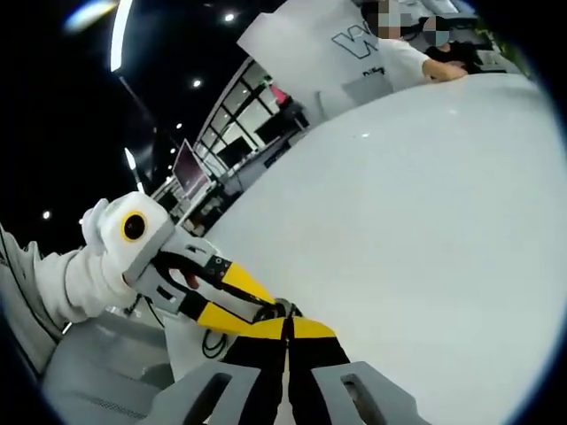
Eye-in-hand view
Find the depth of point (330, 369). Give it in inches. around 2 inches
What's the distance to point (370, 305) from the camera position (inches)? around 4 inches
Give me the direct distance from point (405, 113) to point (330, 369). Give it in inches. around 20 inches
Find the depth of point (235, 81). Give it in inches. around 106 inches
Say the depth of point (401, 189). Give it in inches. around 7 inches
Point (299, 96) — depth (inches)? around 79 inches
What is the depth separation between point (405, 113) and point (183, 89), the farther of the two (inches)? around 76 inches
